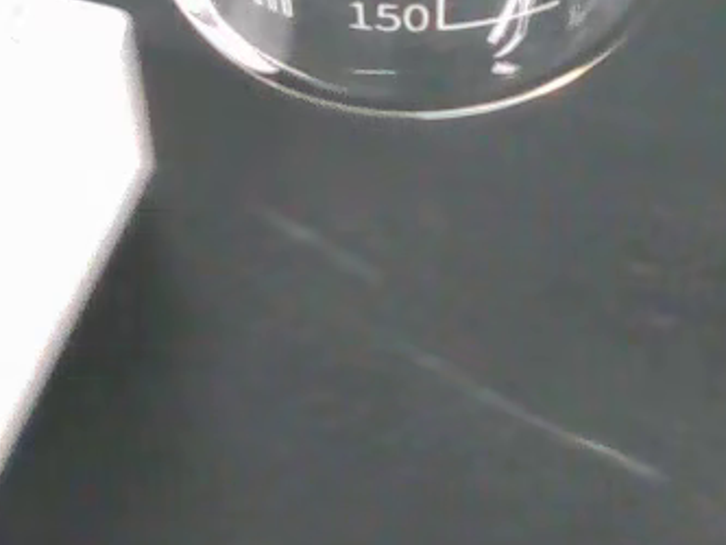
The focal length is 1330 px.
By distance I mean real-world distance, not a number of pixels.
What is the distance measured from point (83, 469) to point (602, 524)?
0.111 metres

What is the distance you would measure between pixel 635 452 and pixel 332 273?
83mm

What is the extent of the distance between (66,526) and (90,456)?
0.056 feet

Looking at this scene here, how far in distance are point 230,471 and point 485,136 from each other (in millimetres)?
120

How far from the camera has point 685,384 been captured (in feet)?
0.997

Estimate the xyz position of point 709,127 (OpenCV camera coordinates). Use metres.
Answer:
(0.092, -0.038, 0.357)

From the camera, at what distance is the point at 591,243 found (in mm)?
329

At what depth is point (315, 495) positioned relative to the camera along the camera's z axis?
282mm

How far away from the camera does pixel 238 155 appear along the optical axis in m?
0.342

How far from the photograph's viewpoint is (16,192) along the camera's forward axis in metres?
0.260

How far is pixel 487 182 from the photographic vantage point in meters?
0.341

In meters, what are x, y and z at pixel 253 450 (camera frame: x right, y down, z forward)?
(-0.024, 0.039, 0.288)

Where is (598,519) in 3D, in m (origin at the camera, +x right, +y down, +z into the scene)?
(0.050, 0.053, 0.282)

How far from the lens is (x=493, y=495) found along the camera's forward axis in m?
0.284

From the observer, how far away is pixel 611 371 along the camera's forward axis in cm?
30.5

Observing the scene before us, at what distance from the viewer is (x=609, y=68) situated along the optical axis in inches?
14.52

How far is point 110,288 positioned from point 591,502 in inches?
4.77

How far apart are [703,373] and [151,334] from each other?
0.127 meters
